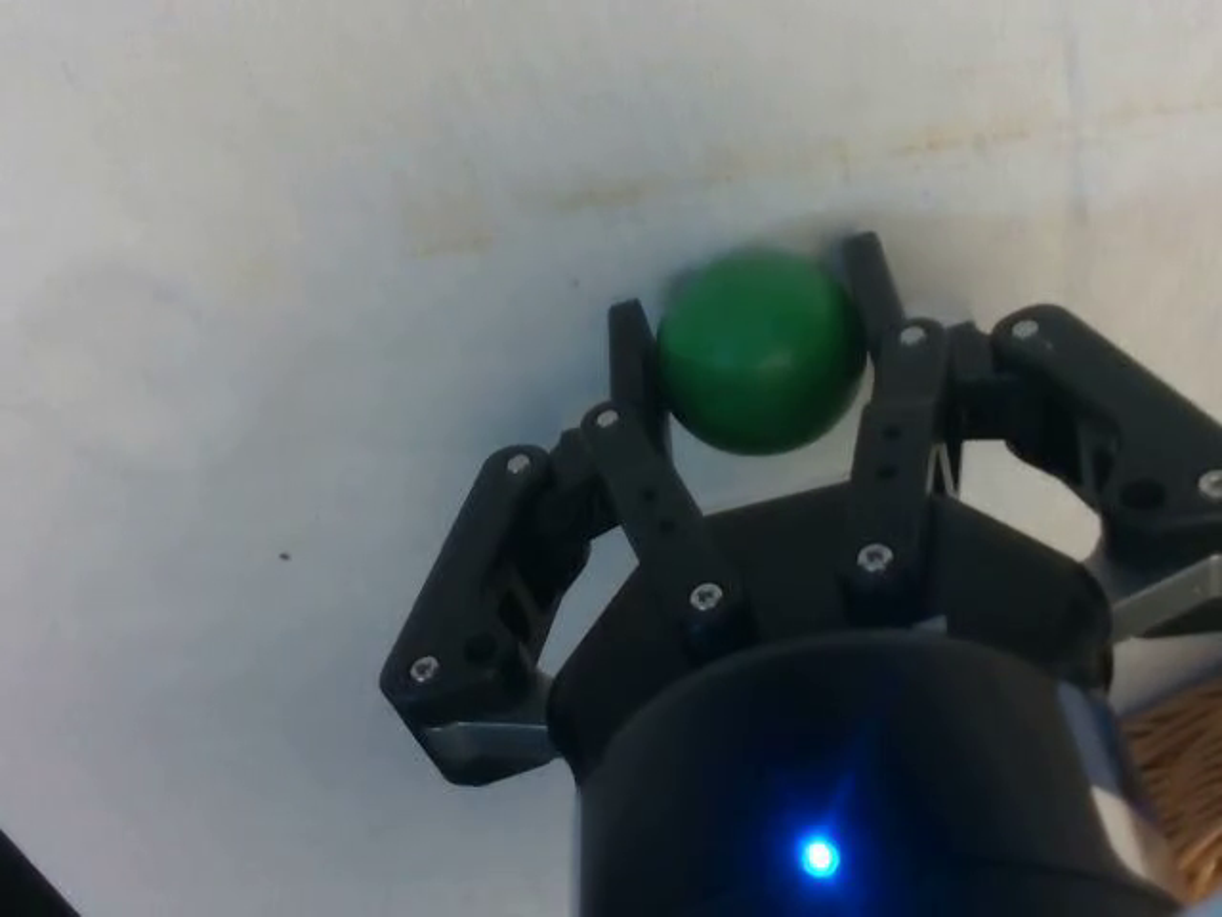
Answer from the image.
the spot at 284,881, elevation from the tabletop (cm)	0.0
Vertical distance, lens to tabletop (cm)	23.5
